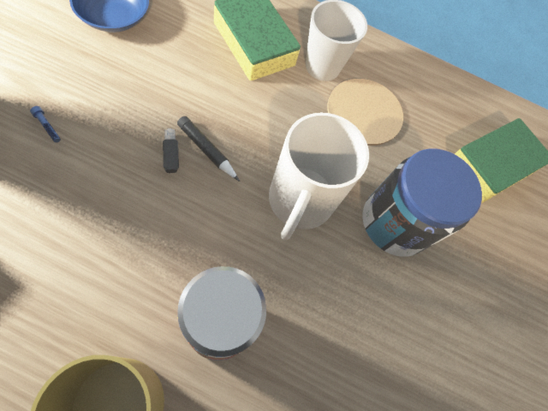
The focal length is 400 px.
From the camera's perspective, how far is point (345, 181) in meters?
0.434

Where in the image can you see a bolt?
(44,122)

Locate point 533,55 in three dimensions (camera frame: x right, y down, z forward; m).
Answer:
(0.997, -0.577, 1.540)

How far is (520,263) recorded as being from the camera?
0.485 metres

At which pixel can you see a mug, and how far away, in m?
(322, 161), 0.461 m

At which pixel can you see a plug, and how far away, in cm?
(170, 151), 45.9 cm

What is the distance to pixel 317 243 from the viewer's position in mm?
457

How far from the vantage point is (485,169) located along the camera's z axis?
1.592 ft

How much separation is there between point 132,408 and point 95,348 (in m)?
0.066

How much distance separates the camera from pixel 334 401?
0.397 metres

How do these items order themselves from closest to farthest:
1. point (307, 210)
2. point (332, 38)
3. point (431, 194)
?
point (431, 194) < point (307, 210) < point (332, 38)

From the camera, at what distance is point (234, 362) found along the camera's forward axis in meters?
0.397

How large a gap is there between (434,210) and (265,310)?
185 millimetres

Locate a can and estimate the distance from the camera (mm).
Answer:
(222,312), 295 mm

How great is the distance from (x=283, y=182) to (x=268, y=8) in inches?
10.90

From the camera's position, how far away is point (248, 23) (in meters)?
0.519

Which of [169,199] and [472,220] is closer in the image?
[169,199]

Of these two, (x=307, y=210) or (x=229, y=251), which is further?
(x=229, y=251)

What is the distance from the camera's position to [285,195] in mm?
408

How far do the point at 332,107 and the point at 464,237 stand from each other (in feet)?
0.760

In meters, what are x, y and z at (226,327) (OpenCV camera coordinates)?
(-0.035, 0.089, 0.292)
